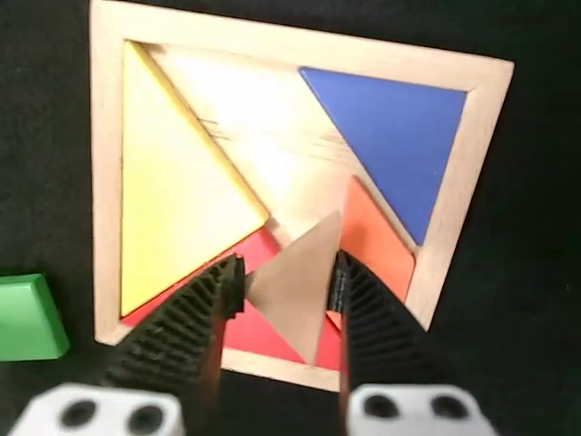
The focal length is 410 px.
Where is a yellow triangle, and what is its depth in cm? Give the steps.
Position in the image: (173, 192)
Edge pixels: (122, 178), (243, 180)
Size in pixels = sqrt((243 - 122)^2 + (180 - 178)^2) = 121 px
Actual size ≈ 4.3 cm
Depth = focal length * actual size / size in pixels = 410 * 4.3 / 121 = 14.6 cm
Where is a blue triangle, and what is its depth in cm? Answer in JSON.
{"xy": [399, 135], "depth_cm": 12.7}
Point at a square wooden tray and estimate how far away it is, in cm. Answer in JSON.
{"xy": [106, 183], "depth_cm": 14.8}
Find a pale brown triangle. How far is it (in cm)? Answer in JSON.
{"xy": [299, 282], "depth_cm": 11.8}
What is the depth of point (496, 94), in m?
0.120
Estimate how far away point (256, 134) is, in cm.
13.6
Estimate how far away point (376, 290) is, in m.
0.109
